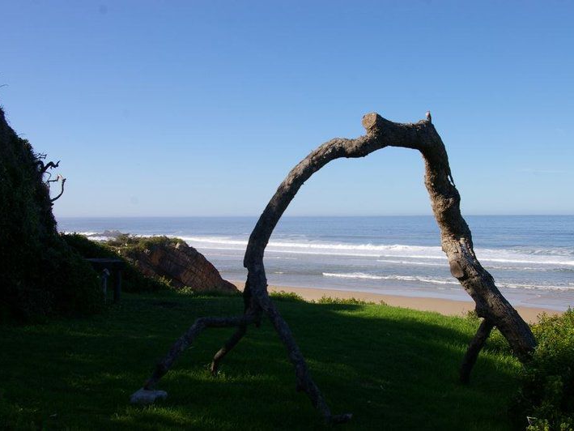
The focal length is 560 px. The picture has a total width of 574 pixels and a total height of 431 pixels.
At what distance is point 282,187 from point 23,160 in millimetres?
8857

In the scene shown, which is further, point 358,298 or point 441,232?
point 358,298

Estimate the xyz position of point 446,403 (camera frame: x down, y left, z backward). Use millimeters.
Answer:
(2360, -1999, -6997)

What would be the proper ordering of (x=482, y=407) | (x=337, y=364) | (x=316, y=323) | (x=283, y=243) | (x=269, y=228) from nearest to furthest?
(x=269, y=228) < (x=482, y=407) < (x=337, y=364) < (x=316, y=323) < (x=283, y=243)

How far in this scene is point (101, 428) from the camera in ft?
17.2

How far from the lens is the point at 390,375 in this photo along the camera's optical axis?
26.6 feet

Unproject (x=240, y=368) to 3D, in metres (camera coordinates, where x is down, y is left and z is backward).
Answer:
(2.09, 0.63, -7.61)

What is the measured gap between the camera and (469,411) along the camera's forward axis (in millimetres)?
6744

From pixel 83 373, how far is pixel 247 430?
264 centimetres

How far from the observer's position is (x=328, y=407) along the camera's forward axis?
6113mm

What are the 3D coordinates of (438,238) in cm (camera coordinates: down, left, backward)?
(285, -1871, -6896)

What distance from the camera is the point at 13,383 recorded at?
248 inches

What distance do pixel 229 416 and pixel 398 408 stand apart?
6.99 feet

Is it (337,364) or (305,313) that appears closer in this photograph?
(337,364)

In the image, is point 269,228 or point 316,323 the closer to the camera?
point 269,228

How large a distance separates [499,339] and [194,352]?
19.9ft

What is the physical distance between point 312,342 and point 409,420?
374 cm

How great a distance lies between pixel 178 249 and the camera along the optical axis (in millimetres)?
22528

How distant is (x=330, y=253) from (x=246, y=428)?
4741 cm

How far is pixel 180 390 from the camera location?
649 centimetres

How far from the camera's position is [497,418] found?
659 centimetres

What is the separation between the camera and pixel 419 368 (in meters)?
8.74

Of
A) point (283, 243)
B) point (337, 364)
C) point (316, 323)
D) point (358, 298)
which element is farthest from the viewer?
point (283, 243)
